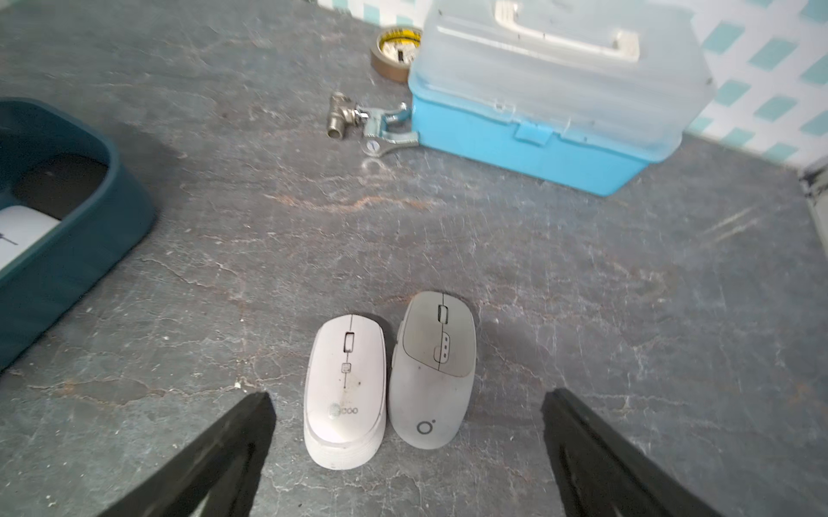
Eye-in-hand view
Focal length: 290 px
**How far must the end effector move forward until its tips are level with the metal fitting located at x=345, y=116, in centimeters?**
That'd be 31.5 cm.

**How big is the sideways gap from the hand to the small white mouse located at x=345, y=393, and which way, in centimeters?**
Estimate: 4.5 cm left.

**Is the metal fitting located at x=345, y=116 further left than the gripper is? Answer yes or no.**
Yes

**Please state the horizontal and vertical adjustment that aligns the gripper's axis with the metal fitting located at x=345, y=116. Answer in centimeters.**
It's 7.8 cm left and 6.7 cm up in the gripper's frame.

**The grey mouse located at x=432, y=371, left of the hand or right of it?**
Right.

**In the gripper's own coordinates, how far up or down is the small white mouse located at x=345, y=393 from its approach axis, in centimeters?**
Move the gripper 8.7 cm down.

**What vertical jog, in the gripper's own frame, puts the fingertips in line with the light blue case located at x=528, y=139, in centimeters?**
Move 4.9 cm up.

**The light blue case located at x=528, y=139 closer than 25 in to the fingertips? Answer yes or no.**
Yes

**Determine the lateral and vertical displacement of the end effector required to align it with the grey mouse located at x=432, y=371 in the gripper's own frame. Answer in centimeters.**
The alignment correction needed for the grey mouse located at x=432, y=371 in the tool frame is 1.6 cm right and 7.7 cm down.

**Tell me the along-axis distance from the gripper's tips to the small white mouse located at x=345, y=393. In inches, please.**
Close to 3.0 in.

